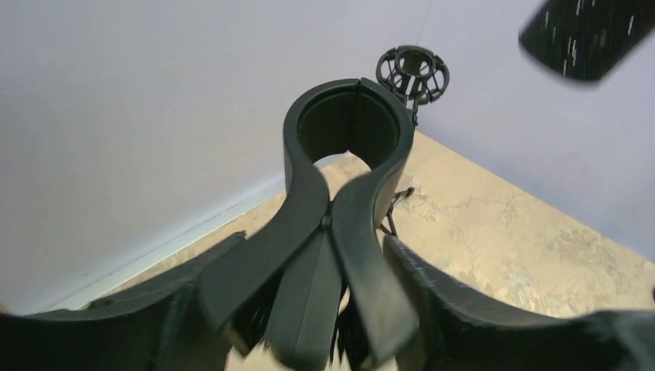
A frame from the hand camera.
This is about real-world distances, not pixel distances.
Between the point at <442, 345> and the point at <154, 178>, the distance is 39.0 centimeters.
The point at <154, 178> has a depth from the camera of 38.4 centimeters.
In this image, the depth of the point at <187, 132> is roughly 38.3 centimeters.
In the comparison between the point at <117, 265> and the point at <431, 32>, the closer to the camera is the point at <117, 265>.
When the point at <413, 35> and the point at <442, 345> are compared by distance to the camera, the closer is the point at <442, 345>.
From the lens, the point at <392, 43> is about 61.9 centimeters away.
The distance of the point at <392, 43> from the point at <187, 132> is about 42.1 centimeters.
